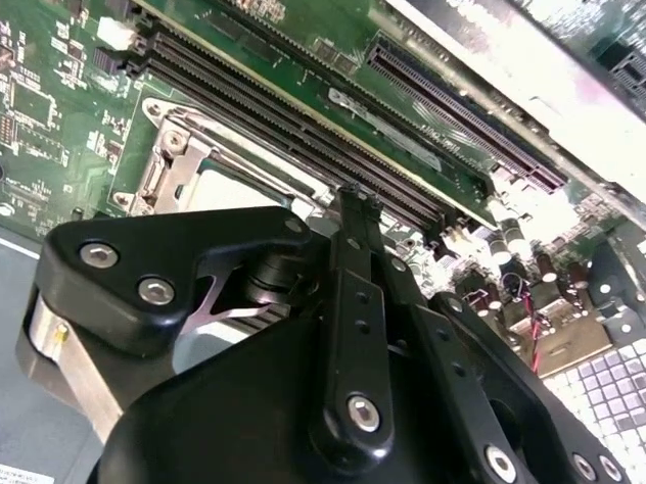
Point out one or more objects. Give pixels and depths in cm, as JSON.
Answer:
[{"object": "cpu", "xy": [235, 192], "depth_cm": 17.4}]

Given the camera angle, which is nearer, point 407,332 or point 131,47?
point 407,332

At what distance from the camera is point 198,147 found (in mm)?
162

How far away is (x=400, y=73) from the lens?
0.434 feet

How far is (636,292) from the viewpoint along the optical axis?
0.547 feet

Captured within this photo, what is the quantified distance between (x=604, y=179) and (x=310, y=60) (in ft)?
0.32

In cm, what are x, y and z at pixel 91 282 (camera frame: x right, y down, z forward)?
(-3.8, 0.7, 6.6)

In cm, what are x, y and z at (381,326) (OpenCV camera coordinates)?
(1.2, 1.8, 8.5)

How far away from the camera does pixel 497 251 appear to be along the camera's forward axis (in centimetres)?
18.2

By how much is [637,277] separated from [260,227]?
6.04 inches

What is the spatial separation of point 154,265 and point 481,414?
66 mm

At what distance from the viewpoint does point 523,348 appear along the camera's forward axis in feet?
0.67

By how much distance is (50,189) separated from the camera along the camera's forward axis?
196 millimetres

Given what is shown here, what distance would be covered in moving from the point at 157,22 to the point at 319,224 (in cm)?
8.4

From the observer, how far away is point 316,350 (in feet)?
0.26

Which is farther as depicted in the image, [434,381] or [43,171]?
[43,171]

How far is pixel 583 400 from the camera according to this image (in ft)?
0.58

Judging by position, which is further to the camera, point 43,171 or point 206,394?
point 43,171
